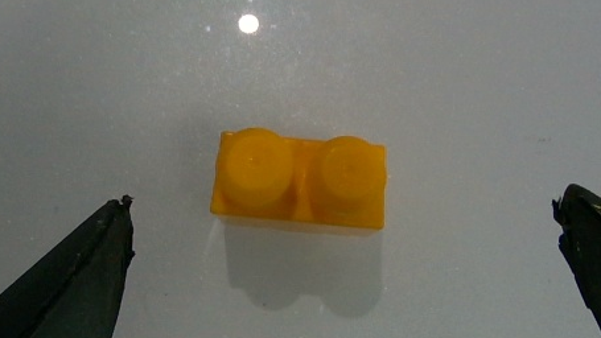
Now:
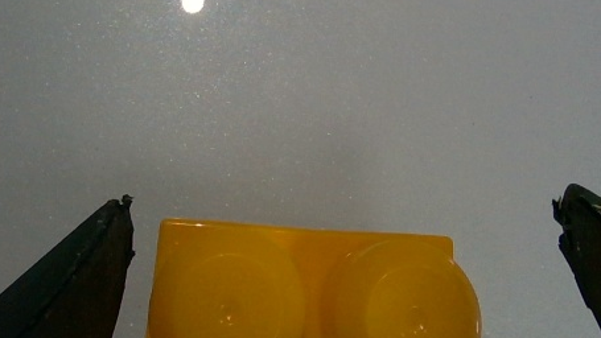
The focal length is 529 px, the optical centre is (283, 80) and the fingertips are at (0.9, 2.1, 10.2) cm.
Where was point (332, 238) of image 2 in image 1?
[312, 140]
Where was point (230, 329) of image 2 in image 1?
[255, 169]
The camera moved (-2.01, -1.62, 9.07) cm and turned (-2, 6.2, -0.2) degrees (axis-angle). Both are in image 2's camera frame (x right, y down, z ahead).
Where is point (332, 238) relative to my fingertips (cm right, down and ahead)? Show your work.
Same point in image 1: (312, 140)
Lens distortion: small
With the camera's turn undone = (312, 140) rotated by (2, -6.2, 0.2) degrees = (255, 121)
Parallax in y = 121 - 238 = -117 px
Pixels from centre = 121 - 80 = 41 px
Depth = (focal length * move down - pixels from centre * move ahead) / parallax = (529 * (-1.62) - 41 * 9.07) / (-117) = (-856.98 - 371.87) / (-117) = -1228.85 / (-117) = 10.5 cm
Right of the camera = (x - centre x) * depth / focal length = (332 - 283) * 10.5 / 529 = 1.0 cm
Down from the camera = (y - centre y) * depth / focal length = (238 - 80) * 10.5 / 529 = 3.1 cm
From the fingertips = (right, down, depth) - fingertips = (1.0, 3.1, 10.5) - (0.9, 2.1, 10.2) = (0.1, 1.0, 0.3) cm
Is that point where the fingertips would close? maybe
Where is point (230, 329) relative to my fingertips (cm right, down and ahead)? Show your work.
Same point in image 1: (255, 169)
Lens distortion: small
With the camera's turn undone = (255, 169) rotated by (2, -6.2, 0.2) degrees = (197, 151)
Parallax in y = 151 - 329 = -178 px
Pixels from centre = 151 - 80 = 71 px
Depth = (focal length * move down - pixels from centre * move ahead) / parallax = (529 * (-1.62) - 71 * 9.07) / (-178) = (-856.98 - 643.97) / (-178) = -1500.95 / (-178) = 8.4 cm
Right of the camera = (x - centre x) * depth / focal length = (230 - 283) * 8.4 / 529 = -0.8 cm
Down from the camera = (y - centre y) * depth / focal length = (329 - 80) * 8.4 / 529 = 4.0 cm
From the fingertips = (right, down, depth) - fingertips = (-0.8, 4.0, 8.4) - (0.9, 2.1, 10.2) = (-1.7, 1.9, -1.8) cm
Is that point where the fingertips would close? yes
